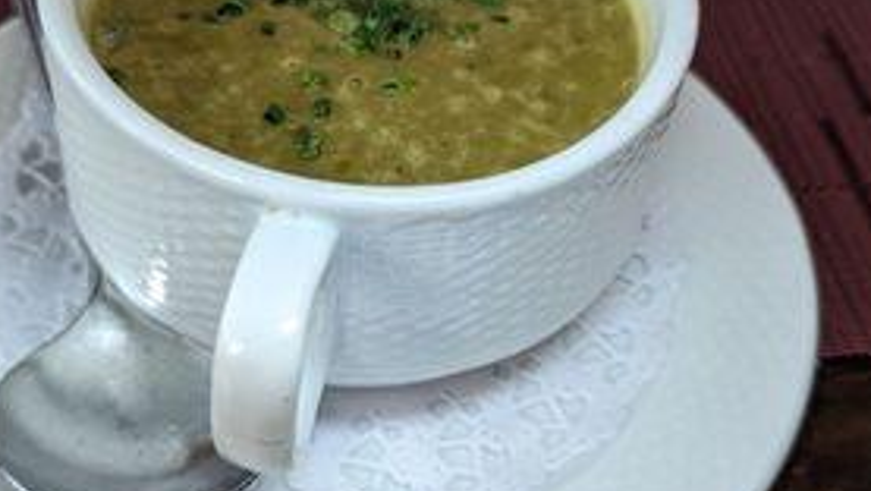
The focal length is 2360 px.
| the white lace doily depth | 397 millimetres |
